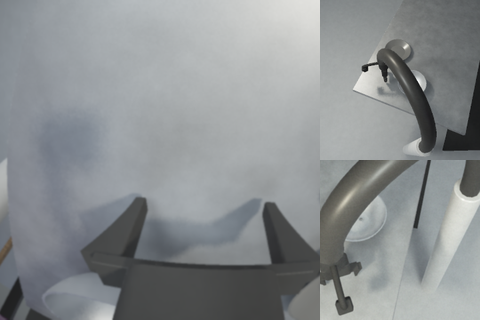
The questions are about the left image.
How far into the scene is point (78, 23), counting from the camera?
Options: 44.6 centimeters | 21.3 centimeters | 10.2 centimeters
10.2 centimeters
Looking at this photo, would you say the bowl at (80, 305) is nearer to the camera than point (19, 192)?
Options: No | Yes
No
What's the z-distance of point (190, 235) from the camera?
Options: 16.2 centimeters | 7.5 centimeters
16.2 centimeters
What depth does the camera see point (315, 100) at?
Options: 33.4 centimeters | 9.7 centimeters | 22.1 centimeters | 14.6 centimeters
9.7 centimeters
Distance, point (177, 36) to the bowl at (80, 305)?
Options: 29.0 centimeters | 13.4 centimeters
29.0 centimeters
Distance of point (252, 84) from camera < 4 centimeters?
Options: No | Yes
No
